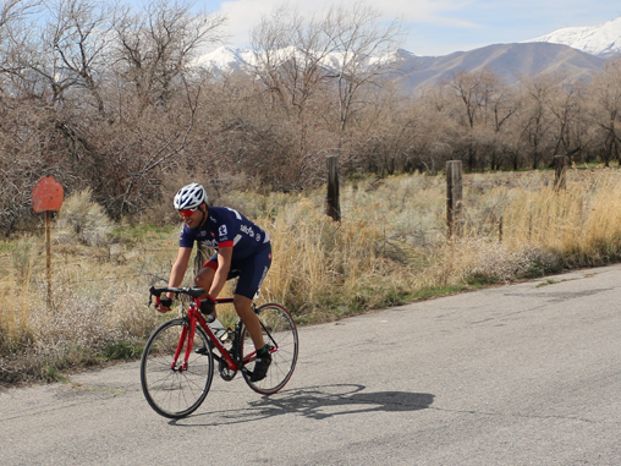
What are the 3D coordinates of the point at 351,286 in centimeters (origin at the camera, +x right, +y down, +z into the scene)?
(55, 76, 1321)

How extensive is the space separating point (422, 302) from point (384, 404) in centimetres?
584

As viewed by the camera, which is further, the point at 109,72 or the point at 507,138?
the point at 507,138

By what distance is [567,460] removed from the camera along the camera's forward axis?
569cm

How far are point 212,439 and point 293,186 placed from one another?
32.1 m

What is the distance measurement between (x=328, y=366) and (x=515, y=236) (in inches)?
334

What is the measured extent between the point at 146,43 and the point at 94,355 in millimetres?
32212

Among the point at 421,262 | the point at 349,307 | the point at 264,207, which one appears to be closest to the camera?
the point at 349,307

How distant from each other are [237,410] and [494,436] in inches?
77.1

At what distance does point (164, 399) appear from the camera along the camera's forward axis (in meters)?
6.84

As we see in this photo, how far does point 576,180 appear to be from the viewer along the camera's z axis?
20.1m

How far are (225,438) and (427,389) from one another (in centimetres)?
205

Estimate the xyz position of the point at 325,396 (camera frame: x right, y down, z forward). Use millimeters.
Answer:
(104, 1319, 7474)

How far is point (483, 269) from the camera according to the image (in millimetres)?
14869

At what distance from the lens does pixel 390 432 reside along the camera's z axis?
6.33 m

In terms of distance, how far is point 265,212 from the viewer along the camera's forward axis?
910 inches

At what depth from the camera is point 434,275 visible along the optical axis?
1457 centimetres

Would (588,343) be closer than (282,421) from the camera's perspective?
No

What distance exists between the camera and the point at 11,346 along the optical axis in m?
8.57

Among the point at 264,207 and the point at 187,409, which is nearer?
the point at 187,409

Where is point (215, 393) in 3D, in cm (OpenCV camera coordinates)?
(-81, 135, 766)

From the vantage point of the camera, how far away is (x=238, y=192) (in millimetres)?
28374

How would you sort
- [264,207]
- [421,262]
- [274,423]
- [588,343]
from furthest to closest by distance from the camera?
[264,207] > [421,262] > [588,343] > [274,423]
